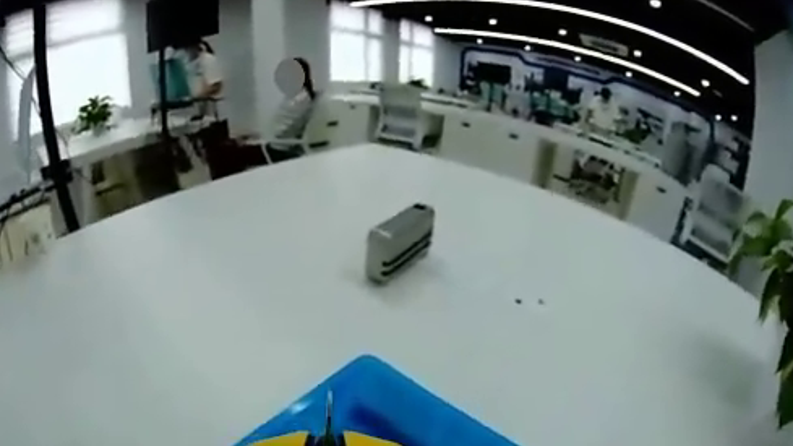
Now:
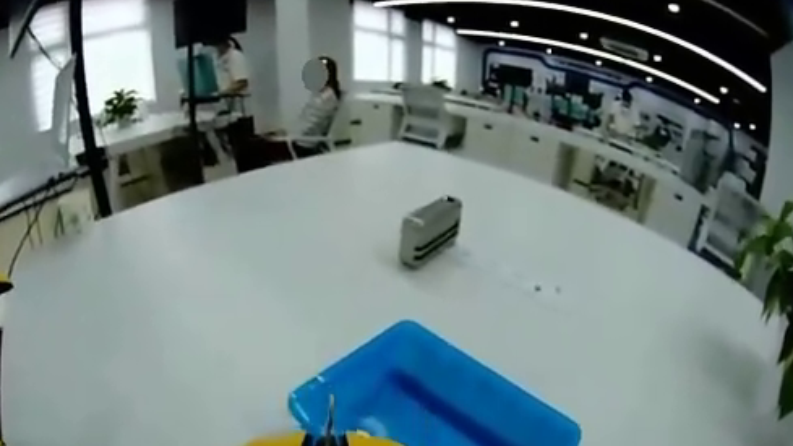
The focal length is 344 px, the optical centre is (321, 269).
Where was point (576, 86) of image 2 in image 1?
[555, 82]
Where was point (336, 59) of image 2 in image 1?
[310, 60]
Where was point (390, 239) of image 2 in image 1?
[356, 252]
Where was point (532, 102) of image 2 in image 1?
[511, 100]
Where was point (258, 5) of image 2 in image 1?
[232, 7]
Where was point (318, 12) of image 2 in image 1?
[295, 13]
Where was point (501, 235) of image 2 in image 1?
[479, 243]
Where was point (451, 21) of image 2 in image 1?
[429, 20]
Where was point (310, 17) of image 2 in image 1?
[286, 18]
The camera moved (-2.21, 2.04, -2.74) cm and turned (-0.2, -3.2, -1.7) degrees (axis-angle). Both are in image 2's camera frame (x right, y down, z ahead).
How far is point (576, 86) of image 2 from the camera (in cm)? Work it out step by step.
Match in image 1: (555, 82)
Lens distortion: too large to triangulate
Depth ≈ 349.2 cm
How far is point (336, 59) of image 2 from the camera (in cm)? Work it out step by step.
Match in image 1: (310, 60)
Lens distortion: too large to triangulate
Depth ≈ 380.6 cm
